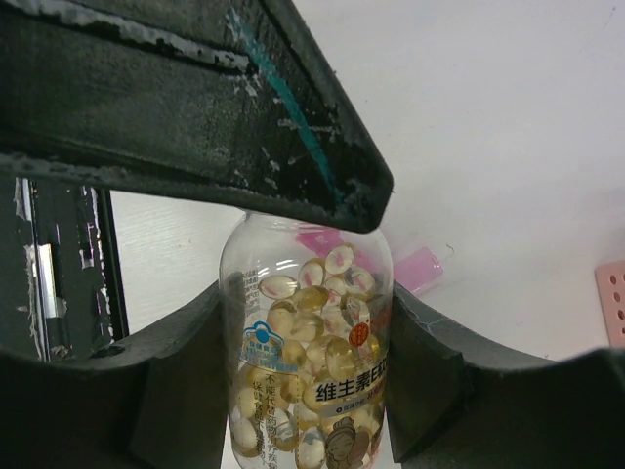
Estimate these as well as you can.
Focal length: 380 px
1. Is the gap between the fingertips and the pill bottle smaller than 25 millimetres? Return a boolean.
false
